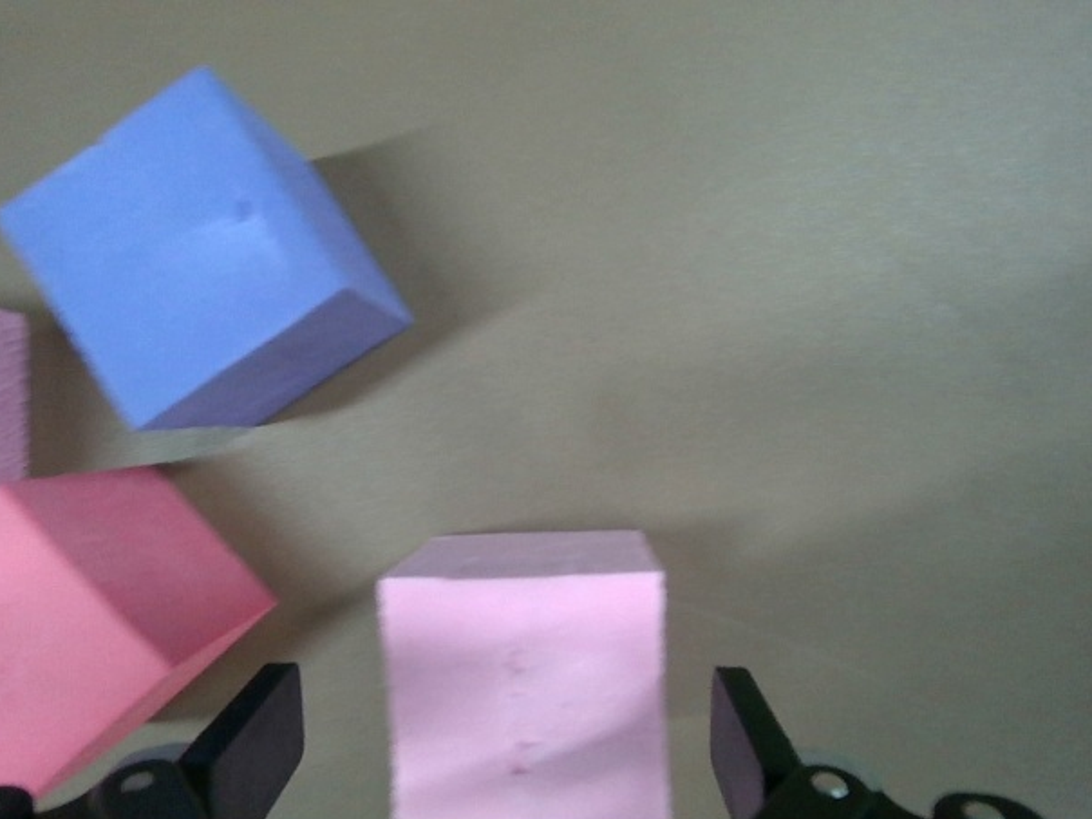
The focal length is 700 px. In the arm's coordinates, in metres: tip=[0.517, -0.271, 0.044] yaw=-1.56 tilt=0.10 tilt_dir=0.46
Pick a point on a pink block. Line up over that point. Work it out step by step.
Pink block: at (521, 684)
Where the gripper would land: (505, 706)
Gap right in the image ≈ 0.005 m
Gap up in the image ≈ 0.009 m
Image right, in the arm's axes = (cos(yaw), sin(yaw)) = (cos(-1.56), sin(-1.56)) = (0.011, -1.000)
Image up, in the arm's axes = (-sin(yaw), cos(yaw)) = (1.000, 0.011)
Move = gap right × image right + gap up × image up = 0.005 × (0.011, -1.000) + 0.009 × (1.000, 0.011) = (0.009, -0.005) m
New position = tip + move = (0.517, -0.271) + (0.009, -0.005) = (0.526, -0.276) m
Length of the move = √(0.009² + (-0.005)²) = 0.010 m
Already lined up (within 0.02 m)? 0.010 < 0.02, so yes
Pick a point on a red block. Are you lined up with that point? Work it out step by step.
Red block: at (73, 613)
Where the gripper would land: (505, 706)
Gap right in the image ≈ -0.099 m
Gap up in the image ≈ 0.025 m
Image right, in the arm's axes = (cos(yaw), sin(yaw)) = (cos(-1.56), sin(-1.56)) = (0.011, -1.000)
Image up, in the arm's axes = (-sin(yaw), cos(yaw)) = (1.000, 0.011)
Move = gap right × image right + gap up × image up = -0.099 × (0.011, -1.000) + 0.025 × (1.000, 0.011) = (0.024, 0.099) m
New position = tip + move = (0.517, -0.271) + (0.024, 0.099) = (0.541, -0.172) m
Length of the move = √(0.024² + 0.099²) = 0.102 m
Lined up (within 0.02 m)? 0.102 ≥ 0.02, so no
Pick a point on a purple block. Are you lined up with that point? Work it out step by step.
Purple block: at (192, 254)
Where the gripper would land: (505, 706)
Gap right in the image ≈ -0.068 m
Gap up in the image ≈ 0.106 m
Image right, in the arm's axes = (cos(yaw), sin(yaw)) = (cos(-1.56), sin(-1.56)) = (0.011, -1.000)
Image up, in the arm's axes = (-sin(yaw), cos(yaw)) = (1.000, 0.011)
Move = gap right × image right + gap up × image up = -0.068 × (0.011, -1.000) + 0.106 × (1.000, 0.011) = (0.105, 0.069) m
New position = tip + move = (0.517, -0.271) + (0.105, 0.069) = (0.622, -0.202) m
Length of the move = √(0.105² + 0.069²) = 0.126 m
Lined up (within 0.02 m)? 0.126 ≥ 0.02, so no
